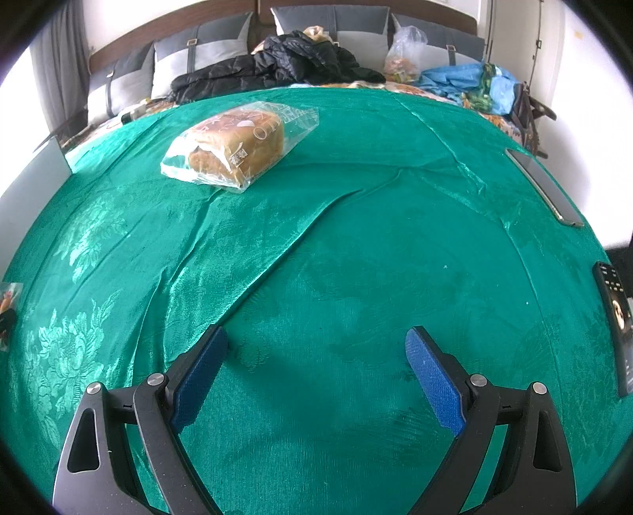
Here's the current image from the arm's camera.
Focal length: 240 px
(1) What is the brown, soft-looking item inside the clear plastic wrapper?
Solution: Packaged bread
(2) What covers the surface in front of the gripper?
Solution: A shiny green cloth with a floral pattern covers it.
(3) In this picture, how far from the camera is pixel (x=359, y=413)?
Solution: Around 93 mm.
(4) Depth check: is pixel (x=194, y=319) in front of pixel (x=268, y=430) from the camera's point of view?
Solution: no
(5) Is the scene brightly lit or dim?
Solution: It is brightly lit, with strong white light coming in at the left.
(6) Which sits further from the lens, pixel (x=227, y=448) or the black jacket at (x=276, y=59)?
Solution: My answer is the black jacket at (x=276, y=59).
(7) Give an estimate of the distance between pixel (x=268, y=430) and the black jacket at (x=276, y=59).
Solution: 991 mm
